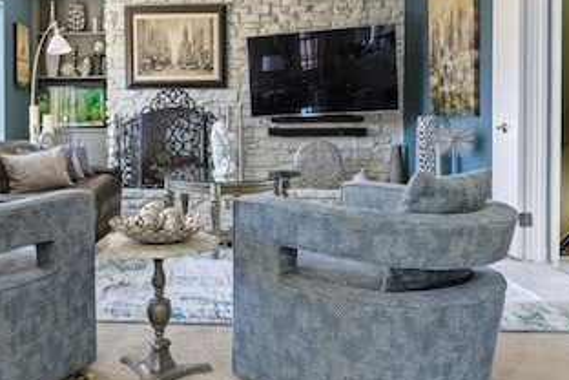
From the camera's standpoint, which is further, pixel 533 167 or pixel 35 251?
pixel 533 167

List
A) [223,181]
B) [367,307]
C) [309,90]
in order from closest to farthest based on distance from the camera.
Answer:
[367,307] < [223,181] < [309,90]

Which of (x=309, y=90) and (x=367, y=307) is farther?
(x=309, y=90)

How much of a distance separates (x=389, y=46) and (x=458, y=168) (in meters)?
1.54

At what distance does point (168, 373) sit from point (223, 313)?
2.64ft

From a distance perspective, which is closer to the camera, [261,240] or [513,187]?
[261,240]

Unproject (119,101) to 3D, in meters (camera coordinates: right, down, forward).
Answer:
(-1.80, -0.96, 6.47)

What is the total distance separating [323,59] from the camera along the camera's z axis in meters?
6.32

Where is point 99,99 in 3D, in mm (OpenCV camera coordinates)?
(-2159, -1051, 6885)

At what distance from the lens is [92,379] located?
2.21m

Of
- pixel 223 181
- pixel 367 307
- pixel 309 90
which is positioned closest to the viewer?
pixel 367 307

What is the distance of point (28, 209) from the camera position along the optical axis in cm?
192

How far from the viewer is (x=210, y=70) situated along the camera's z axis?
6.45m

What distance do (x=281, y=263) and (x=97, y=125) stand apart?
210 inches

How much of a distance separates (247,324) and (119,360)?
58cm

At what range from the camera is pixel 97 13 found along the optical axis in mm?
6881

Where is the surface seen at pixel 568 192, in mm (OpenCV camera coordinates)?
(2076, -1, 5016)

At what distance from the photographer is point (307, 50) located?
630cm

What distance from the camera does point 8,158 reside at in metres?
3.85

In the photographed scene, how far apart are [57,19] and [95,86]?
967 mm

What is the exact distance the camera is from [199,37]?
6409mm

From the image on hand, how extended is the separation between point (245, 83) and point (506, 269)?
3.36 metres

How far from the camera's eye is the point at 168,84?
644 cm
